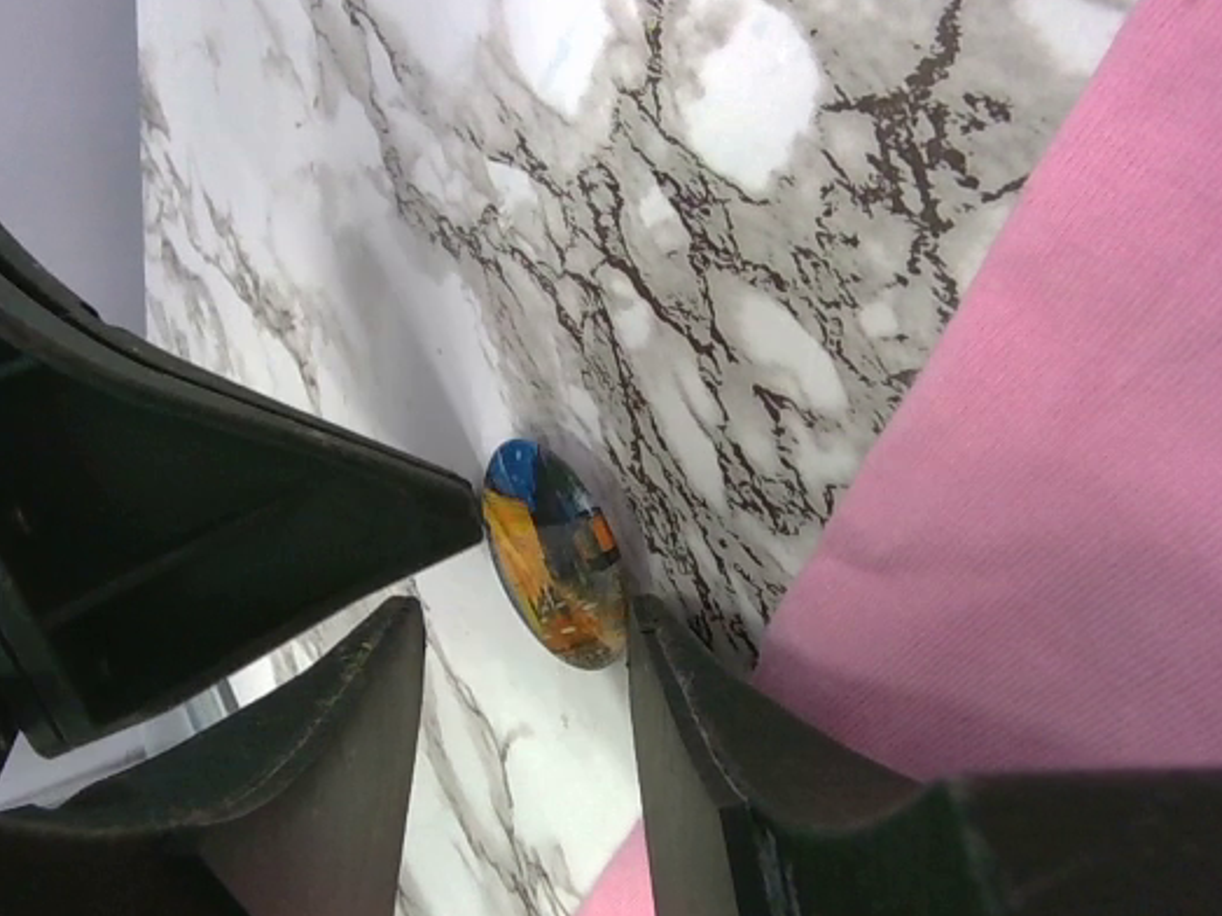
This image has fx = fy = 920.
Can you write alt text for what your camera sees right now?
Dark gripper fingers close in around a small, glossy, multicoloured oval object on a veined white surface beside something pink.
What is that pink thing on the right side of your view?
It looks like a piece of pink fabric.
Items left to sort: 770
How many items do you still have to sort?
I still have 770 items left to sort.
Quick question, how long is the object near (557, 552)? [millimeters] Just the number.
43
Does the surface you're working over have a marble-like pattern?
Yes, it does.
